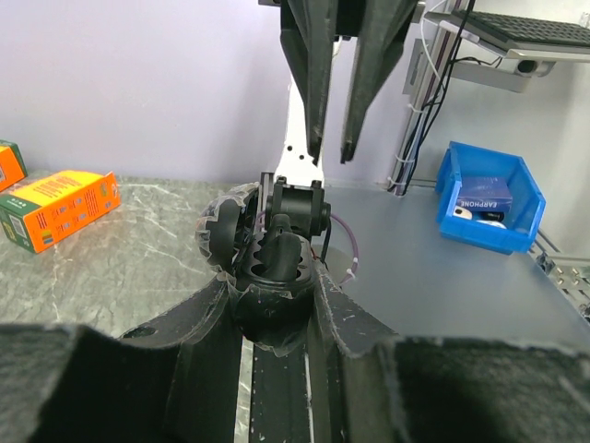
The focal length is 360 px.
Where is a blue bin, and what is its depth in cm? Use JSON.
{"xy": [470, 230], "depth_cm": 64.5}
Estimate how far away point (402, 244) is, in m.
0.654
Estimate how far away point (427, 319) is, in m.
0.514
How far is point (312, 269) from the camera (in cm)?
12.7
